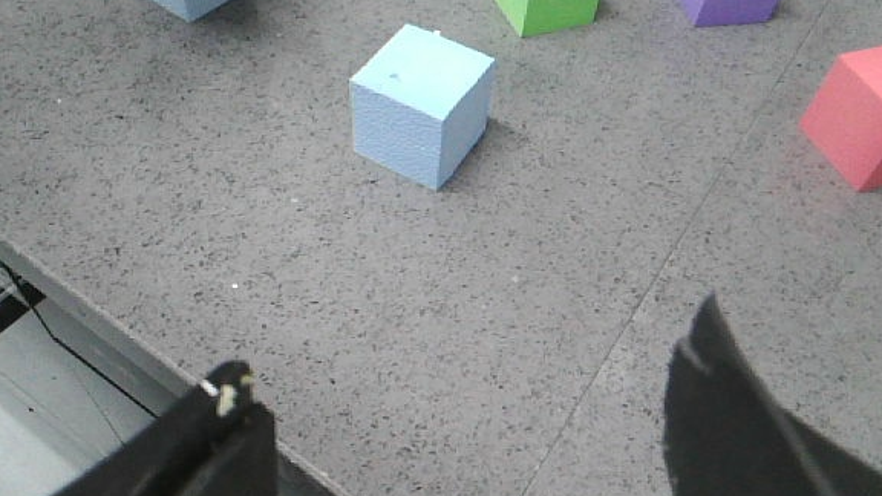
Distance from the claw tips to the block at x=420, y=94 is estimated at 12.1 inches.
